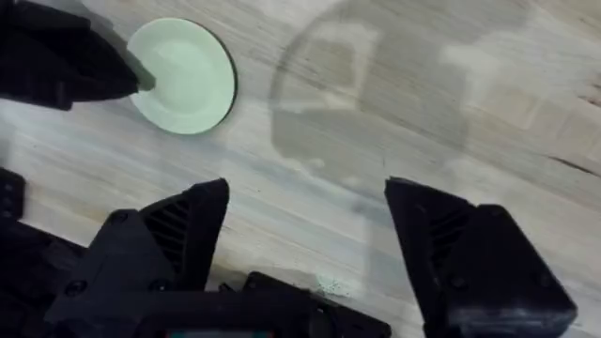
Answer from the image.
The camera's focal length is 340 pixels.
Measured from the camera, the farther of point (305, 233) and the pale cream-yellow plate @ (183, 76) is point (305, 233).
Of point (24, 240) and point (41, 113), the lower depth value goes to point (41, 113).
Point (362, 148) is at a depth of three hundred sixty-three millimetres.
